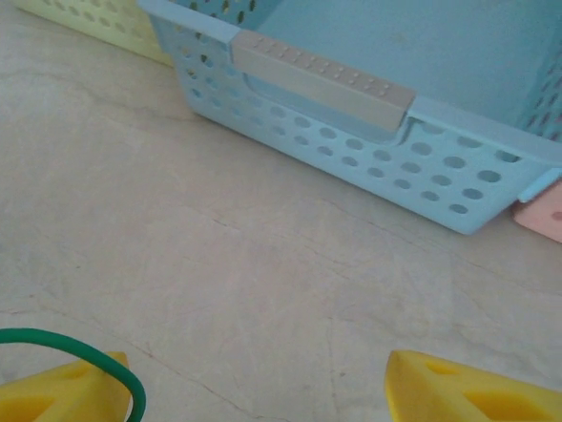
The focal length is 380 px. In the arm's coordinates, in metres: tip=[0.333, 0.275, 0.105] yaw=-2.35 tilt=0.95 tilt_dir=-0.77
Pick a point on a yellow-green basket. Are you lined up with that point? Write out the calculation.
Yellow-green basket: pixel (115, 21)
Where the gripper would land if it went straight down: (260, 399)
Gap right in the image ≈ -0.097 m
Gap up in the image ≈ 0.239 m
Image right, in the arm's axes = (cos(yaw), sin(yaw)) = (cos(-2.35), sin(-2.35)) = (-0.703, -0.711)
Image up, in the arm's axes = (-sin(yaw), cos(yaw)) = (0.711, -0.703)
Move = gap right × image right + gap up × image up = -0.097 × (-0.703, -0.711) + 0.239 × (0.711, -0.703) = (0.238, -0.099) m
New position = tip + move = (0.333, 0.275) + (0.238, -0.099) = (0.571, 0.176) m
Distance to move = √(0.238² + (-0.099)²) = 0.258 m
Lined up (within 0.02 m)? 0.258 ≥ 0.02, so no
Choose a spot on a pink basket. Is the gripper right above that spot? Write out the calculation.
Pink basket: pixel (539, 215)
Where the gripper would land if it went straight down: (260, 399)
Gap right in the image ≈ 0.144 m
Gap up in the image ≈ 0.083 m
Image right, in the arm's axes = (cos(yaw), sin(yaw)) = (cos(-2.35), sin(-2.35)) = (-0.703, -0.711)
Image up, in the arm's axes = (-sin(yaw), cos(yaw)) = (0.711, -0.703)
Move = gap right × image right + gap up × image up = 0.144 × (-0.703, -0.711) + 0.083 × (0.711, -0.703) = (-0.042, -0.161) m
New position = tip + move = (0.333, 0.275) + (-0.042, -0.161) = (0.291, 0.114) m
Distance to move = √((-0.042)² + (-0.161)²) = 0.166 m
Lined up (within 0.02 m)? 0.166 ≥ 0.02, so no
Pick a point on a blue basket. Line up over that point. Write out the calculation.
Blue basket: pixel (253, 52)
Where the gripper would land if it went straight down: (260, 399)
Gap right in the image ≈ -0.001 m
Gap up in the image ≈ 0.126 m
Image right, in the arm's axes = (cos(yaw), sin(yaw)) = (cos(-2.35), sin(-2.35)) = (-0.703, -0.711)
Image up, in the arm's axes = (-sin(yaw), cos(yaw)) = (0.711, -0.703)
Move = gap right × image right + gap up × image up = -0.001 × (-0.703, -0.711) + 0.126 × (0.711, -0.703) = (0.090, -0.088) m
New position = tip + move = (0.333, 0.275) + (0.090, -0.088) = (0.423, 0.187) m
Distance to move = √(0.090² + (-0.088)²) = 0.126 m
Lined up before the move (within 0.02 m)? 0.126 ≥ 0.02, so no
